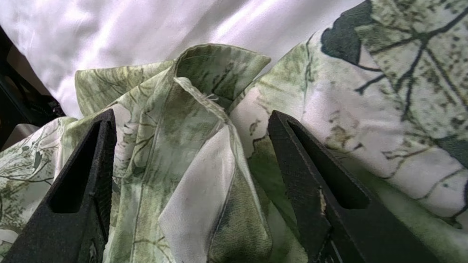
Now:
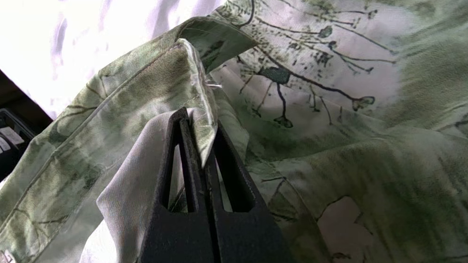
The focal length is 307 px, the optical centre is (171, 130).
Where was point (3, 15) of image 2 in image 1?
out of view
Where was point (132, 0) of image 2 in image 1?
out of view
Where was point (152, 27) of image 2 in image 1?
out of view
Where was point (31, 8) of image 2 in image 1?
out of view
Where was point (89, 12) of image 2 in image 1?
out of view
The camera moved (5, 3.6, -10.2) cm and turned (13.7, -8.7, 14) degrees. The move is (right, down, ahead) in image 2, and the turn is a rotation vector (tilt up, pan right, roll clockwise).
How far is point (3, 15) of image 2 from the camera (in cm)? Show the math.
Match in image 1: out of view, so can't triangulate
Depth ≈ 40.3 cm
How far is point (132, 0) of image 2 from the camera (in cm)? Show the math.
Match in image 1: out of view, so can't triangulate
Depth ≈ 24.5 cm
